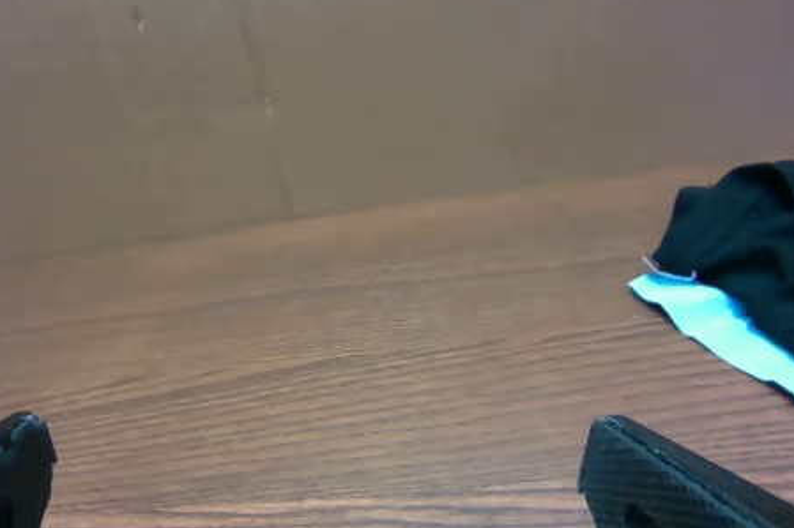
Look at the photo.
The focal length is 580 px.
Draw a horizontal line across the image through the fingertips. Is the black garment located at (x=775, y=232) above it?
yes
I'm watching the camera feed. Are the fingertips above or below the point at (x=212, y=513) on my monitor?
above
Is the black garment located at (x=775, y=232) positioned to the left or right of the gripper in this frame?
right
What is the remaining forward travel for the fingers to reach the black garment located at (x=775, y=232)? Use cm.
26.6
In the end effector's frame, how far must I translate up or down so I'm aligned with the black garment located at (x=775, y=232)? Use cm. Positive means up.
-7.9
